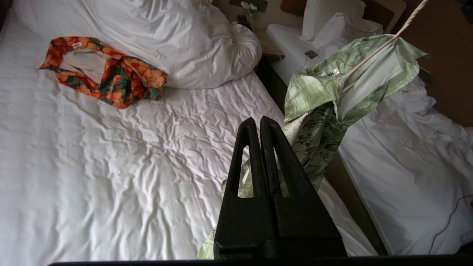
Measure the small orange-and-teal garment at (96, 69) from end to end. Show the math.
Actual size ≈ 45.1 cm
Edges: (49, 47), (158, 98)
Size in the image = √((158 − 49)² + (98 − 47)²) = 120 px
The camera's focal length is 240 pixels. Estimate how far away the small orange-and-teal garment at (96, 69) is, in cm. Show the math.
Distance = focal length × actual size ÷ size in the image = 240 × 45.1 ÷ 120 = 90.2 cm
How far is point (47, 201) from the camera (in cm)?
61.1
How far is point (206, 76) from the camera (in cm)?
111.4
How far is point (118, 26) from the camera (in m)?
0.951
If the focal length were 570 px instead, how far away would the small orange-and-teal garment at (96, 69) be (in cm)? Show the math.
Distance = focal length × actual size ÷ size in the image = 570 × 45.1 ÷ 120 = 214.2 cm
